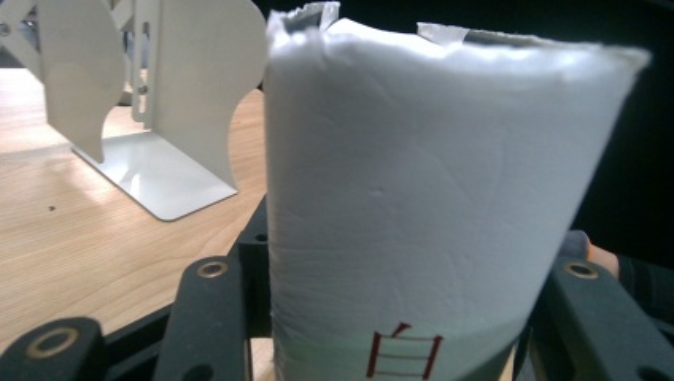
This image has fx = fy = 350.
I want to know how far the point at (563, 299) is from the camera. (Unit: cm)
6.3 cm
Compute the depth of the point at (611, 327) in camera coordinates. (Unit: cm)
5.6 cm
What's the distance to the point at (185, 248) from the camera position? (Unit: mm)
268 mm
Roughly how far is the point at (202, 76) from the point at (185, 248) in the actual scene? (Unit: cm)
16.1 cm
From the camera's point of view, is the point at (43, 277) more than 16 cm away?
yes
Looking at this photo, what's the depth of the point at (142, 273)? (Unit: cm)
23.6 cm
